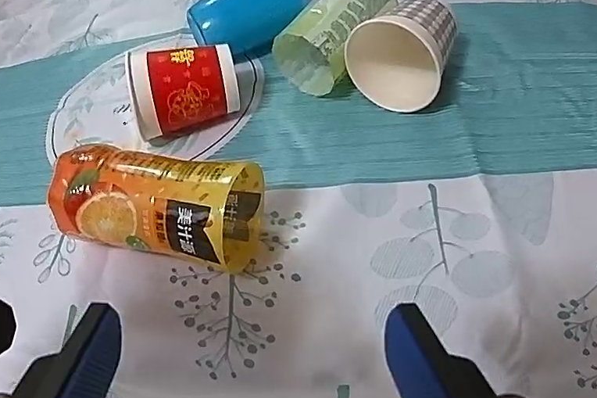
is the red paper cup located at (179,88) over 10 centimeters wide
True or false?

False.

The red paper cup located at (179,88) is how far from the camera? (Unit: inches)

It's 12.9 inches away.

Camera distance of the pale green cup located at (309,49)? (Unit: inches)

12.9 inches, roughly.

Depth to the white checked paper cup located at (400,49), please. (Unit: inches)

The depth is 12.2 inches.

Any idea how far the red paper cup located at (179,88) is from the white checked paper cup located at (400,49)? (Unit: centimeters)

Around 15.7 centimeters, point to point.

